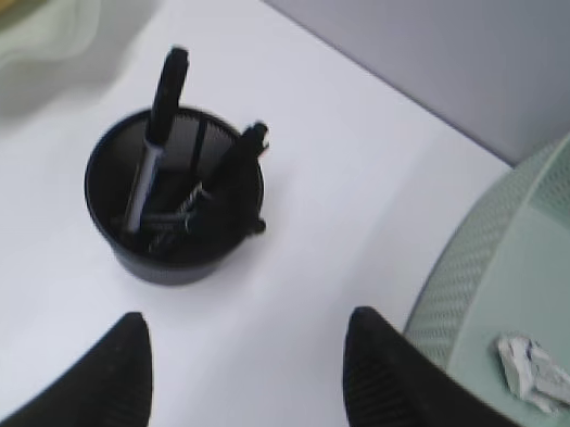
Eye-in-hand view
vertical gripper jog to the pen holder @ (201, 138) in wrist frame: 0.5 centimeters up
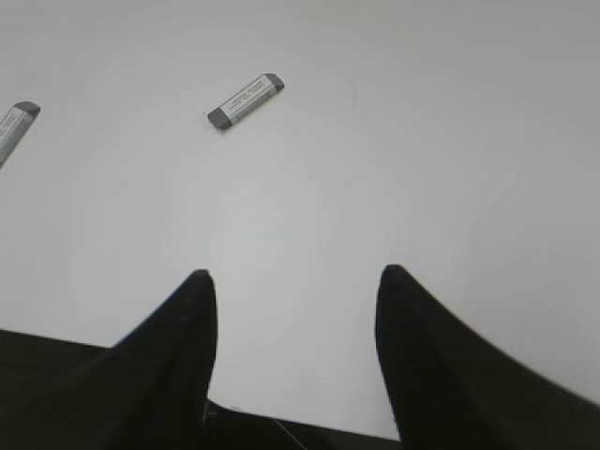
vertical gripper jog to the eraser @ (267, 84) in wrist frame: 1.3 centimeters up
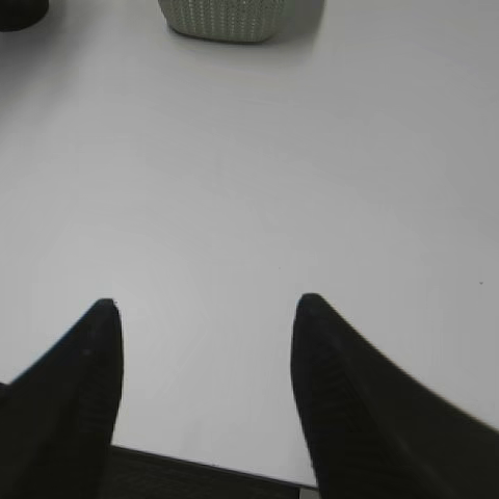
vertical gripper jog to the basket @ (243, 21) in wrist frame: 5.3 centimeters up
